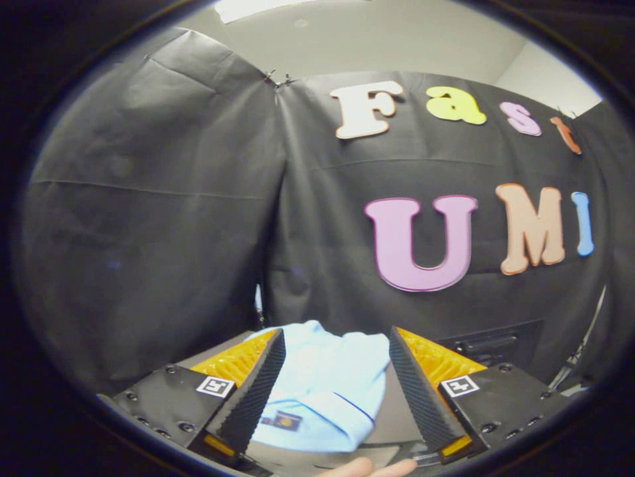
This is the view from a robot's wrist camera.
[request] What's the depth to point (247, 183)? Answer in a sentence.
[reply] Its depth is about 63.1 centimeters.
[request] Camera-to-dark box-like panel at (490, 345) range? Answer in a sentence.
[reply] It's roughly 30.5 centimeters from the lens.
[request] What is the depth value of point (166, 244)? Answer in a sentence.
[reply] Its depth is about 43.0 centimeters.
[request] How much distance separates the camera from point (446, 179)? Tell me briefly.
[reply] 58.6 centimeters or so.
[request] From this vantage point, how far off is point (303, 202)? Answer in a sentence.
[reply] I'd estimate 69.3 centimeters.
